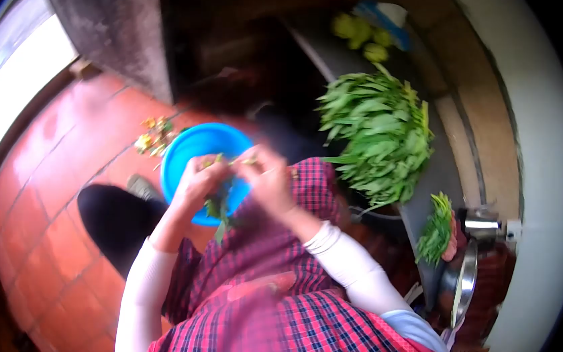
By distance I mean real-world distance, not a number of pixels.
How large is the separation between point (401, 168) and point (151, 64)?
653 millimetres

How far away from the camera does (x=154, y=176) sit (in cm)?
67.5

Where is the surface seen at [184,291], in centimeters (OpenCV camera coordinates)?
(-18.3, 21.9, 31.6)

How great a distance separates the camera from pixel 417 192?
46.3cm

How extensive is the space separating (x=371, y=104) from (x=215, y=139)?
0.42 m

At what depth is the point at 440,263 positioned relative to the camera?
52.6 centimetres

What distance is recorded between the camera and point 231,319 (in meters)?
0.20

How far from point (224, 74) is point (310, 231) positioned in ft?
2.50

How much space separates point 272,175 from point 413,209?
0.40 m

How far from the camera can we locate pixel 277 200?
310 mm

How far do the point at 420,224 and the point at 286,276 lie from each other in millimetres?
413

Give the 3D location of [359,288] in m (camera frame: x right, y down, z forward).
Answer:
(0.138, 0.191, 0.300)

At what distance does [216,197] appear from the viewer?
365 millimetres

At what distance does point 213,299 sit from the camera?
299mm

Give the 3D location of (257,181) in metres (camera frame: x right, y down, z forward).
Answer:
(-0.037, 0.008, 0.314)

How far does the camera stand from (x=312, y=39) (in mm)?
472

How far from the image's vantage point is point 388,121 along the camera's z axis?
0.34 metres
